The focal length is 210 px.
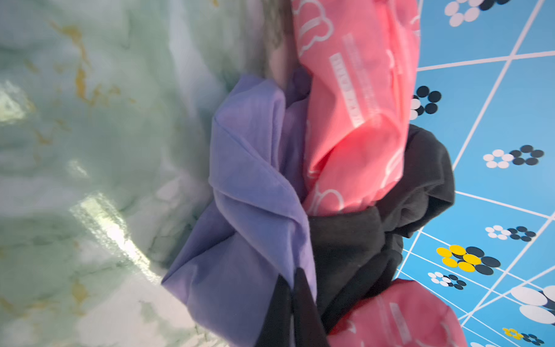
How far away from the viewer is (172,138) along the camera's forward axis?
125 millimetres

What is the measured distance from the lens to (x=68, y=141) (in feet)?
0.304

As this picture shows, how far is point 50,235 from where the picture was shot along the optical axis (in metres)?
0.099

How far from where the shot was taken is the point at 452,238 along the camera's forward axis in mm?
497

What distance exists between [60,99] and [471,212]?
2.065ft

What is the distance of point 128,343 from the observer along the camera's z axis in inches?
5.73

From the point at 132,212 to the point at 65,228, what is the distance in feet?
0.084

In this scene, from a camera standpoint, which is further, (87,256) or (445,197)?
(445,197)

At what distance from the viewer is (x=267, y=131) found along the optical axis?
0.440ft

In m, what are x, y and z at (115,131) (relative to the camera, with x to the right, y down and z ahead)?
(-0.078, -0.019, 0.104)

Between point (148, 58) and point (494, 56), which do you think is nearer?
point (148, 58)

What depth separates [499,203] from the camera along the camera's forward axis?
387mm

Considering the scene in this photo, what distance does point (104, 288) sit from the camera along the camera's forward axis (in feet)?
0.404

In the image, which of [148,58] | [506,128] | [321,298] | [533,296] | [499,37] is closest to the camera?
[148,58]

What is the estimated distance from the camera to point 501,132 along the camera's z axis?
32.5 centimetres

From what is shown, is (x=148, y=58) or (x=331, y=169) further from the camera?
(x=331, y=169)

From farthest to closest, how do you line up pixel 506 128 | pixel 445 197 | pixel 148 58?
1. pixel 506 128
2. pixel 445 197
3. pixel 148 58

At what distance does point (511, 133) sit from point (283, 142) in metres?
0.419

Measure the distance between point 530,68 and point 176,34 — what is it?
1.484ft

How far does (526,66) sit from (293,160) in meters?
0.386

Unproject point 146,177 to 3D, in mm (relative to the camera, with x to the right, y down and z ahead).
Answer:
(-73, 2, 121)

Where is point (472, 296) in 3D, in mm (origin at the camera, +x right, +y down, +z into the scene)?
(539, 317, 553)

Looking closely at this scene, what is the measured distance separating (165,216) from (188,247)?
0.025 metres
